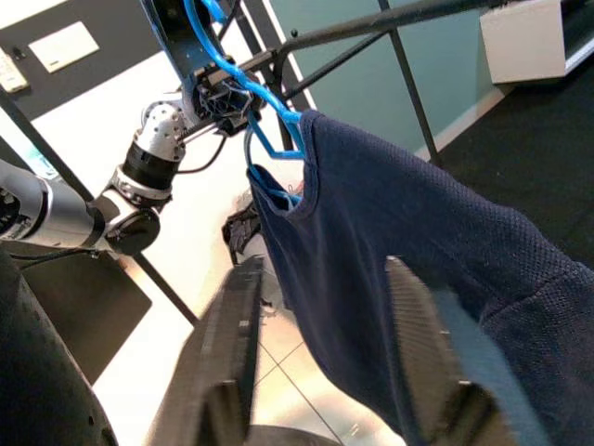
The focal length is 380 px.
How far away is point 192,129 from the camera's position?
298 millimetres

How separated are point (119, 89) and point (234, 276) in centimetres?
108.8

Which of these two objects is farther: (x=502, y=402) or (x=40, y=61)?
(x=40, y=61)

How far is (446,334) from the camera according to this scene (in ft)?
0.243

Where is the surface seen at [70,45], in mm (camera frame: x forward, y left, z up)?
(954, 581, 437)

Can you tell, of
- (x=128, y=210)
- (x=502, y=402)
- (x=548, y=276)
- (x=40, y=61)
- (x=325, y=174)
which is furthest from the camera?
(x=40, y=61)

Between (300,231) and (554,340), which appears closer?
(554,340)

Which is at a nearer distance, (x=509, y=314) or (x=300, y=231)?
(x=509, y=314)

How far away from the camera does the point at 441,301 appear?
8.3cm

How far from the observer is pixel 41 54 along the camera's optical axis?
3.084ft

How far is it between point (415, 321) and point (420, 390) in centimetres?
1.4

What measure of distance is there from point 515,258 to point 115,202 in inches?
15.75

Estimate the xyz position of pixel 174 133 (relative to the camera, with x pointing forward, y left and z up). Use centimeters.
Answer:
(39.1, 12.9, 8.8)

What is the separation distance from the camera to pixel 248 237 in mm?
1075

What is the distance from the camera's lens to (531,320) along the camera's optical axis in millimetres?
95

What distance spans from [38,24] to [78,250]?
834 millimetres

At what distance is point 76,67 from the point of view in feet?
3.174

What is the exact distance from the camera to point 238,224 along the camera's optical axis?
1102 mm

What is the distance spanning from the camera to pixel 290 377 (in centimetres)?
113.7

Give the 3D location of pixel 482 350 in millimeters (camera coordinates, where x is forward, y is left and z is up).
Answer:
(72, -35, -26)

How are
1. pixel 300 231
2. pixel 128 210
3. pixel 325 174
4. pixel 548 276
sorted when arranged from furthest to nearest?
pixel 128 210 > pixel 300 231 > pixel 325 174 > pixel 548 276

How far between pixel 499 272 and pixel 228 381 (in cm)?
7.6
